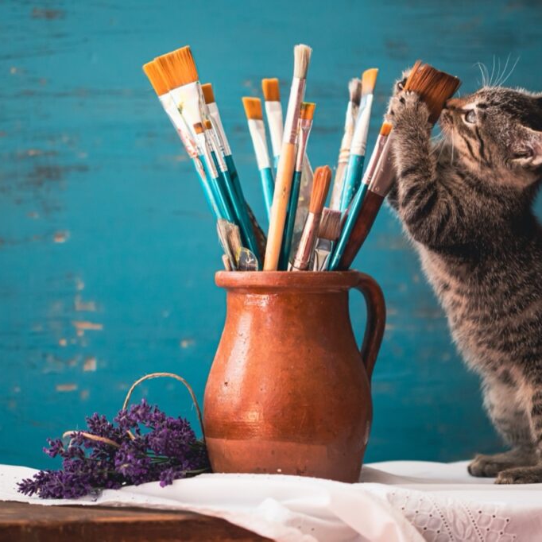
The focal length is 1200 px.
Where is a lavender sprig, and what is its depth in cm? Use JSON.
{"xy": [121, 454], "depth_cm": 86.4}
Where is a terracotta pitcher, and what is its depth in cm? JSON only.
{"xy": [292, 375], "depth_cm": 85.8}
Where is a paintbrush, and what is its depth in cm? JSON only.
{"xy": [287, 159], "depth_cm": 87.9}
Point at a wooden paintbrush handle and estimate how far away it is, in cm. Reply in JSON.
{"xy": [280, 207], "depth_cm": 88.1}
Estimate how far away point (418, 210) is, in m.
1.016
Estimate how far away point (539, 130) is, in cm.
104.0
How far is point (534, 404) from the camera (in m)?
1.025
